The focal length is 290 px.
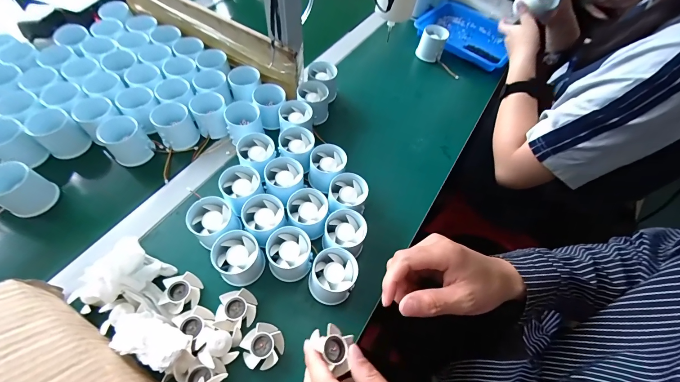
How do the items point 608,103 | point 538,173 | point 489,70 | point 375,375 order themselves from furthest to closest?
point 489,70 → point 538,173 → point 608,103 → point 375,375

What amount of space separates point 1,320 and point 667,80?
0.751 meters

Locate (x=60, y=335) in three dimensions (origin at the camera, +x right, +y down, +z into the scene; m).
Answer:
(-0.249, 0.129, 0.262)

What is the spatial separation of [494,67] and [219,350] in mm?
704

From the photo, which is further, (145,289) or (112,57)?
(112,57)

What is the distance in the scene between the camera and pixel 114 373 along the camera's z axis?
0.258m

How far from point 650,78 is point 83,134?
78.7cm

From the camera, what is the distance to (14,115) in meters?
0.423

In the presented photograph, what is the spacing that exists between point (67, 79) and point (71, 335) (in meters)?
0.412

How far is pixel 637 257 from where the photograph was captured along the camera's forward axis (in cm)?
34.8

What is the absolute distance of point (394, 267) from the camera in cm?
27.6

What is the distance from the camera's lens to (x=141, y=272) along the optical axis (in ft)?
1.102

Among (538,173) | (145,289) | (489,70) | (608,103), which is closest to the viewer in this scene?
(145,289)

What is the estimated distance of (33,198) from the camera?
1.298 ft

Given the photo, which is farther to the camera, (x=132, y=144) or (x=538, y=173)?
(x=538, y=173)

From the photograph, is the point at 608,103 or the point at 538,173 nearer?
the point at 608,103

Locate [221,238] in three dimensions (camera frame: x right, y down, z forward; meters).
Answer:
(-0.139, 0.056, 0.345)

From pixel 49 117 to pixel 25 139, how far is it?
0.043 m

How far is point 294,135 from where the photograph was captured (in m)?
0.447

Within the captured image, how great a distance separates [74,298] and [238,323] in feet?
0.614

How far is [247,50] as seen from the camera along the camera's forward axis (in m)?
0.493

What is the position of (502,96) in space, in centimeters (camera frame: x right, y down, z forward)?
(29.5, -17.1, 53.6)

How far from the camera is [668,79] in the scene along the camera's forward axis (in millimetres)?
369
